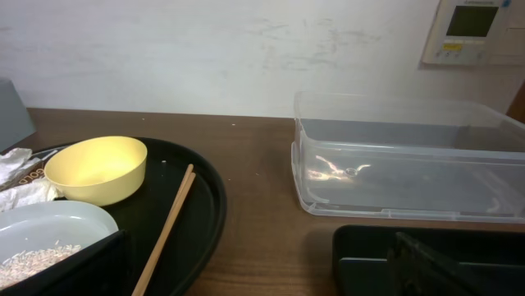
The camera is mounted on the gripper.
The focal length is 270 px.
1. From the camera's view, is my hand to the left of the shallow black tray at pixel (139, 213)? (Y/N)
N.
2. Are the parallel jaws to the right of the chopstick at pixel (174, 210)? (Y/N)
Y.
